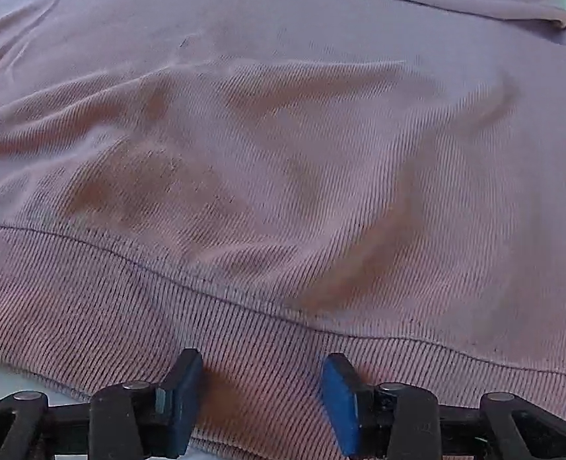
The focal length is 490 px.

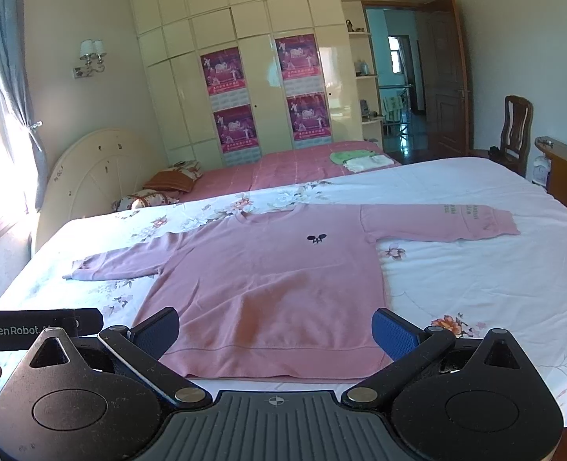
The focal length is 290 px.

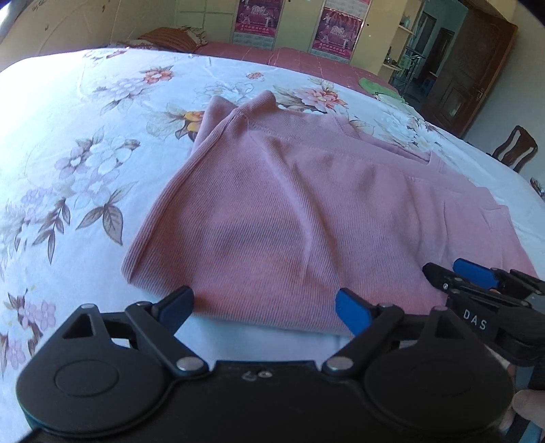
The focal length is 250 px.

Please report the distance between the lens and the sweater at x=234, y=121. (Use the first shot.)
22.4 cm
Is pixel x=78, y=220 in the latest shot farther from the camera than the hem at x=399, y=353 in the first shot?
yes
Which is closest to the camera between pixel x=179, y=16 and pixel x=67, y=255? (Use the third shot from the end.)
pixel x=67, y=255
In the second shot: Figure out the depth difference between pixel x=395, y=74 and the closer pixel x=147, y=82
150.4 cm
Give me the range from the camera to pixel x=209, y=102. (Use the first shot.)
22.9 cm
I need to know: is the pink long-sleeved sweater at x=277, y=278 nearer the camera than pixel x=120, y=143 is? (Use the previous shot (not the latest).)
yes
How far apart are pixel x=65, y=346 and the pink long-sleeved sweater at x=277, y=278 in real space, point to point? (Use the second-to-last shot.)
51.5 cm
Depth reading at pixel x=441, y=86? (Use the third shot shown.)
235.3 cm
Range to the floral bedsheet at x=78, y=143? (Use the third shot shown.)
22.1 cm
